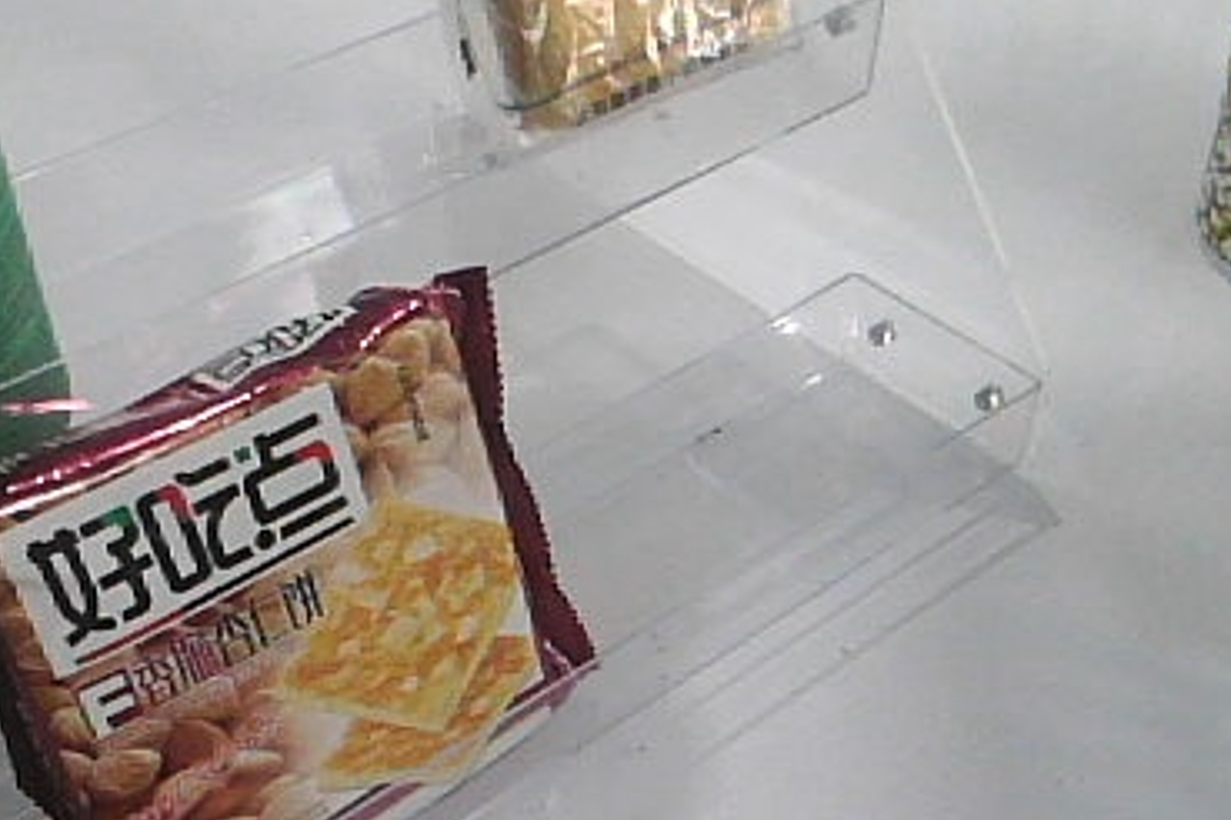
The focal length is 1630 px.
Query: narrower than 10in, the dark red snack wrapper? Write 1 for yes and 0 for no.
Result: 1
